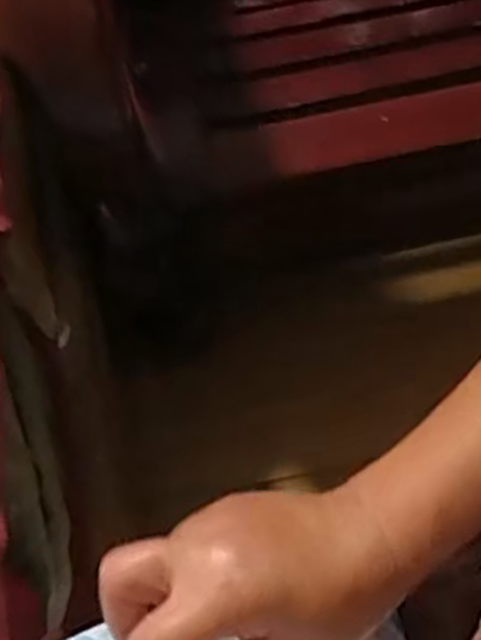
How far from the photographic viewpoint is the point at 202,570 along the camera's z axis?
13.66 inches

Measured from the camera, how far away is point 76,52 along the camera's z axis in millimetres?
508

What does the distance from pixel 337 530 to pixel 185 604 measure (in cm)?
7.5

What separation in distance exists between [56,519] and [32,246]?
0.23m

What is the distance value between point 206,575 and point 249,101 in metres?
0.46

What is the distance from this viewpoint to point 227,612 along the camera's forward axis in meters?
0.33

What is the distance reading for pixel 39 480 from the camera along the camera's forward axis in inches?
20.30

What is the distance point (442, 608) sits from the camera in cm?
39.1

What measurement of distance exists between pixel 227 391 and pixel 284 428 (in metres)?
0.08

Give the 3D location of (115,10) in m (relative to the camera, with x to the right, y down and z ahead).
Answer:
(-0.118, -0.295, 0.797)

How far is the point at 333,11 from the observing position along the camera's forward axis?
2.544 ft

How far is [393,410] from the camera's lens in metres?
0.90

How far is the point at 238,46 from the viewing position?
729 mm

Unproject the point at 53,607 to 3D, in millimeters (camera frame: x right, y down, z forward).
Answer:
(-112, 174, 496)

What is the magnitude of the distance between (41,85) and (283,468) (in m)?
0.50

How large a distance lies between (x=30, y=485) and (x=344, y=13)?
1.723 feet

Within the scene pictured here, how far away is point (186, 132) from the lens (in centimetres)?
67.1

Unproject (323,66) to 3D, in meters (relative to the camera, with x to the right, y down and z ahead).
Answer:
(0.074, -0.222, 0.718)
